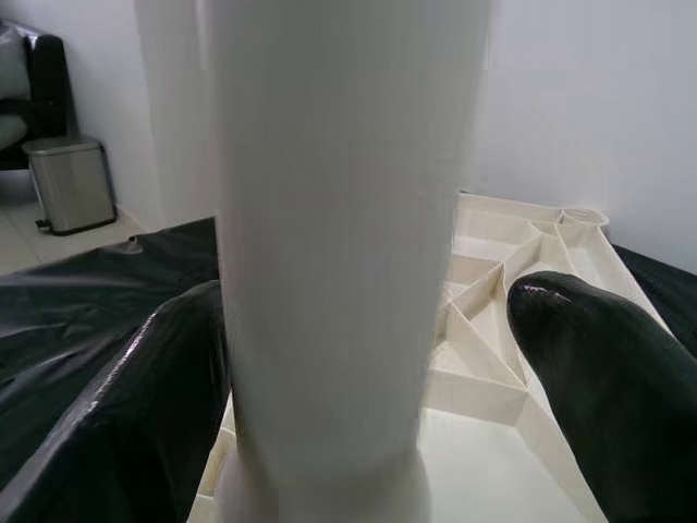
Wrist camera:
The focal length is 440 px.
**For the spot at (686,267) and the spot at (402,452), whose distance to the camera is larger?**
The spot at (686,267), it's more distant.

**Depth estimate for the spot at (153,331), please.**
7.0 cm.

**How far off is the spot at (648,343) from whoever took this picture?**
6.5 cm or so.

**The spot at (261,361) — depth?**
7.0 cm or so.

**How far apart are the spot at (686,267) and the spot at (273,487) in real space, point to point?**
About 48.8 cm, straight-line.

